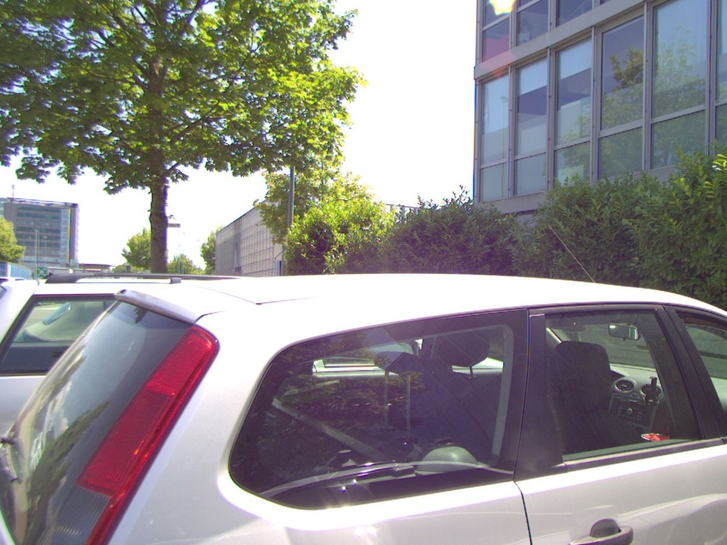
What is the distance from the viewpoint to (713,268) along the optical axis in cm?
512

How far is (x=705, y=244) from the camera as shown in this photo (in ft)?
17.1

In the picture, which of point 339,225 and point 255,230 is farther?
point 255,230

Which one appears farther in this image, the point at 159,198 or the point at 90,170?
the point at 90,170

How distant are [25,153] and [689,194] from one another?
1090 cm

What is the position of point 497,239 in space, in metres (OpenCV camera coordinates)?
(2.30, -0.54, 9.00)

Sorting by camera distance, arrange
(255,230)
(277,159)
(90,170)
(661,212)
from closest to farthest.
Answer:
(661,212)
(277,159)
(90,170)
(255,230)

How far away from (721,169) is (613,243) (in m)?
2.05

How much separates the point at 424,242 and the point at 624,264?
11.5 ft

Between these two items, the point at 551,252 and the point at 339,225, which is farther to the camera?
the point at 339,225

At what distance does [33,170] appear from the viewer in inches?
425

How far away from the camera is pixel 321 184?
21967mm

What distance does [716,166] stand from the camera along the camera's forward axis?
5041 mm

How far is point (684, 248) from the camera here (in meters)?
5.40

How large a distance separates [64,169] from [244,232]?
46.5 meters

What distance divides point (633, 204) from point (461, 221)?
3433mm

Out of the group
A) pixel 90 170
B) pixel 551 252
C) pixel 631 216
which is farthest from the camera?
pixel 90 170

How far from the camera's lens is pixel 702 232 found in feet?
17.0

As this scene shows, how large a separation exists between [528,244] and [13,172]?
9.54 m

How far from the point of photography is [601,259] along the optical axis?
701 centimetres

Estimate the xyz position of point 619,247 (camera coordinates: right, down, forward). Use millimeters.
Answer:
(3516, -335, 7065)

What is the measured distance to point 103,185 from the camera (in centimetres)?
1171

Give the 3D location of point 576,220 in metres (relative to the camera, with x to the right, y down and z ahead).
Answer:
(3.01, -0.70, 7.32)
